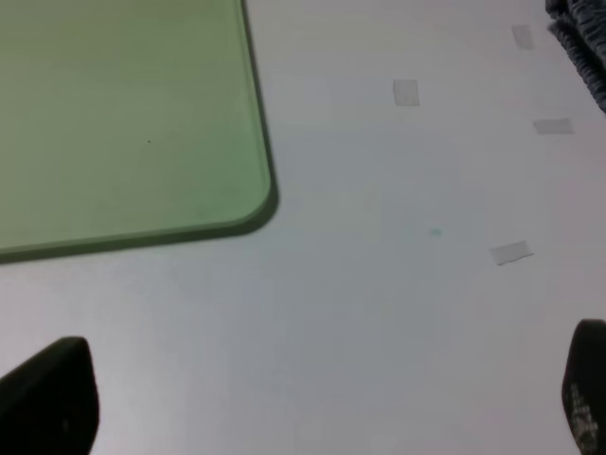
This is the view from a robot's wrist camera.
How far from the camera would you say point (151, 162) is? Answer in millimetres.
Around 423 millimetres.
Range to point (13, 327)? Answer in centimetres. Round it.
Around 36 centimetres.
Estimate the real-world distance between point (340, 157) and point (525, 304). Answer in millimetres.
Around 168 millimetres.
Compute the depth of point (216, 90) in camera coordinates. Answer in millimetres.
Around 462 millimetres.
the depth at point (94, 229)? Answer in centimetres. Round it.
Around 39 centimetres.
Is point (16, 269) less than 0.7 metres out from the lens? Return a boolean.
True
